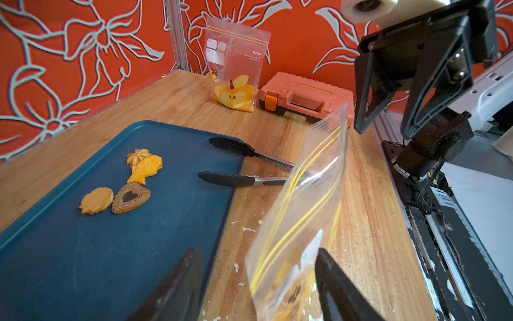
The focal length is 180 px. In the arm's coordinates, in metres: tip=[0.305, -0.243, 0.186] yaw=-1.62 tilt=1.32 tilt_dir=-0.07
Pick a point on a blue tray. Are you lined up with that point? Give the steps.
Blue tray: pixel (82, 264)
Spot straight below the gripper: (248, 318)
Gap right in the picture ≈ -0.206 m
Gap up in the picture ≈ 0.045 m
Picture right, in the arm's axes = (cos(yaw), sin(yaw)) = (cos(-1.62), sin(-1.62)) = (-0.049, -0.999)
Picture up, in the arm's axes = (-sin(yaw), cos(yaw)) = (0.999, -0.049)
Move = gap right × picture right + gap up × picture up = -0.206 × (-0.049, -0.999) + 0.045 × (0.999, -0.049) = (0.055, 0.204) m
Goal = tip + move = (0.305, -0.243) + (0.055, 0.204) = (0.360, -0.039) m
Length of the move = √(0.055² + 0.204²) = 0.211 m
Lined up (within 0.02 m)? 0.211 ≥ 0.02, so no
